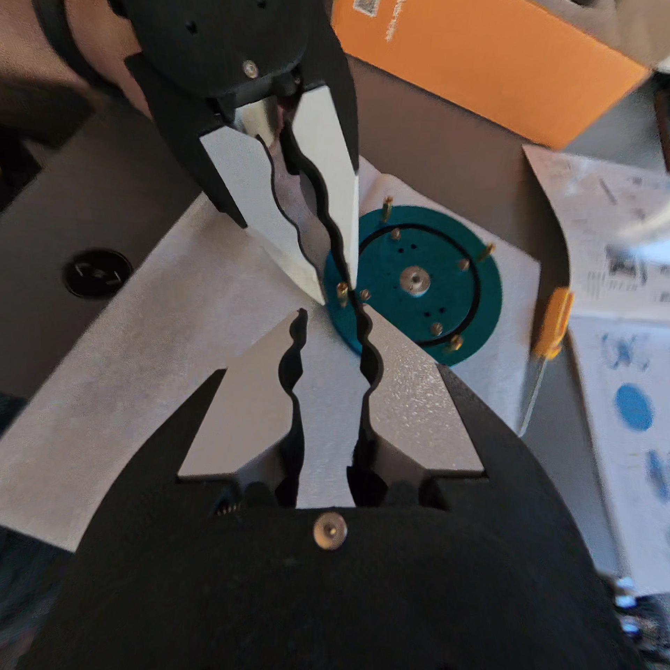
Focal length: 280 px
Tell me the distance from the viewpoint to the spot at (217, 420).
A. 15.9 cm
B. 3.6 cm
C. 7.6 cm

C.

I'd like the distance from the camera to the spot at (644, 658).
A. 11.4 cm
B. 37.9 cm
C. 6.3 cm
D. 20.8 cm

D.

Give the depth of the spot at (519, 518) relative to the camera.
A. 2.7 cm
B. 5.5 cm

B.

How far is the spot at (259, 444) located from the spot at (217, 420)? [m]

0.015 m

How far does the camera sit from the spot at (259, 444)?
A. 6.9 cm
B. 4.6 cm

A.

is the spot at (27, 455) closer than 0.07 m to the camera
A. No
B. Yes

A.

